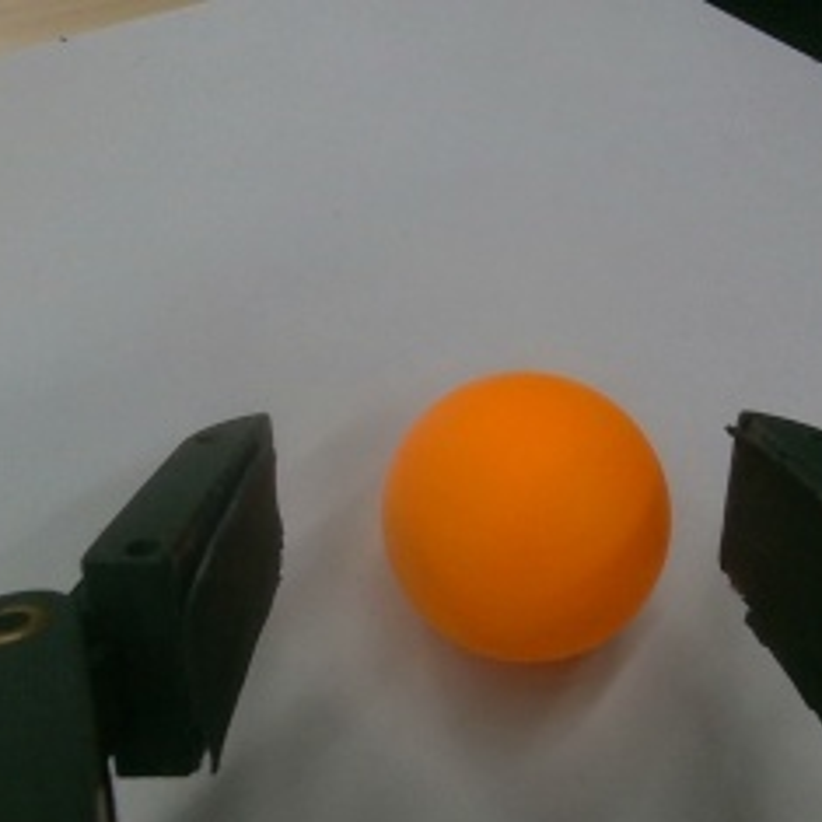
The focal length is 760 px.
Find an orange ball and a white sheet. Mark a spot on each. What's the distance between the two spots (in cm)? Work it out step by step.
Orange ball: pixel (526, 515), depth: about 9.2 cm
White sheet: pixel (36, 264), depth: about 15.2 cm
Gap across the image: about 10.0 cm
Depth gap = 15.2 - 9.2 = 6.0 cm
Straight-line distance = sqrt(gap across the image^2 + depth gap^2) = sqrt(10.0^2 + 6.0^2) = 11.7 cm
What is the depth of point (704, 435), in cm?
14.8
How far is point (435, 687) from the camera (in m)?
0.111
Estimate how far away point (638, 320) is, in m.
0.166
